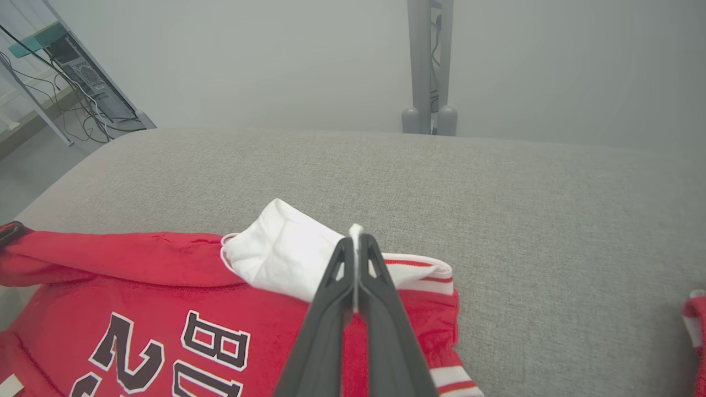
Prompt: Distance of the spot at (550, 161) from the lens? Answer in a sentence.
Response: The spot at (550, 161) is at a depth of 10.2 in.

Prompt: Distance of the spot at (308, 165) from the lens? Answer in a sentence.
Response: The spot at (308, 165) is at a depth of 12.1 in.

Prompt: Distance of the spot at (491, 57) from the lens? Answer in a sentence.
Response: The spot at (491, 57) is at a depth of 17.6 in.

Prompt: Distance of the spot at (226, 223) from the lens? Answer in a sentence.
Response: The spot at (226, 223) is at a depth of 10.7 in.

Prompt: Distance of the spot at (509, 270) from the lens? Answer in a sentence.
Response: The spot at (509, 270) is at a depth of 7.5 in.

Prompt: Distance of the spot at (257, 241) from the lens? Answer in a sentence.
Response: The spot at (257, 241) is at a depth of 6.4 in.

